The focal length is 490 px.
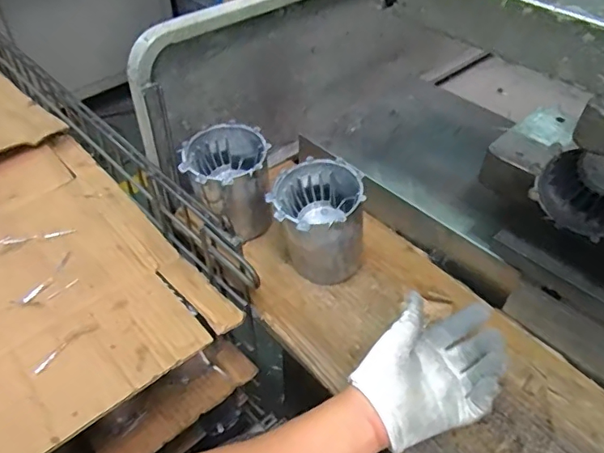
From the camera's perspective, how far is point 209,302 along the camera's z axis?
0.550 meters

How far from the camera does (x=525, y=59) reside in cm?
32.8

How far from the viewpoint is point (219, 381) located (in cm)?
61.4

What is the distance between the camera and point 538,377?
482 mm

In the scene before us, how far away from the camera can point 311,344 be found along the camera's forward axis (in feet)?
1.651

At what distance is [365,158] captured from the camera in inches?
25.49

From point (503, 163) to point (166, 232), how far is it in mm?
411

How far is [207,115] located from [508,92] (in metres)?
0.692

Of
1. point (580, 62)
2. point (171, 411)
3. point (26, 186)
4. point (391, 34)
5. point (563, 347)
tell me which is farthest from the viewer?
point (391, 34)

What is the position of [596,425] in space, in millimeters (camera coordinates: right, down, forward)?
(270, 183, 450)

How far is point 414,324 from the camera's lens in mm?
455

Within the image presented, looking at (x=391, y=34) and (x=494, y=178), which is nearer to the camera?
(x=494, y=178)

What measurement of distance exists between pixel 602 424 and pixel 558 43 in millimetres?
350

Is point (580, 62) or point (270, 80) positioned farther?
point (270, 80)

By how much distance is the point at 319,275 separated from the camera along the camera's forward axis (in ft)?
1.806

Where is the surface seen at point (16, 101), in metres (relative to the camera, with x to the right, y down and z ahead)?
(-0.469, -0.206, 0.805)

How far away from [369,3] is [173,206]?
42.1 centimetres

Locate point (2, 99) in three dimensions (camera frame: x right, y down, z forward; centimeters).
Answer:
(-49.7, -21.2, 81.3)

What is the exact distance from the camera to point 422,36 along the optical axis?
0.877m

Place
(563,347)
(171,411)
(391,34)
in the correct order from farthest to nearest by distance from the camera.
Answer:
(391,34), (171,411), (563,347)

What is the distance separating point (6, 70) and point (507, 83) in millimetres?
985

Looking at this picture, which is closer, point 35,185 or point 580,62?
point 580,62

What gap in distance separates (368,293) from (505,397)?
172mm
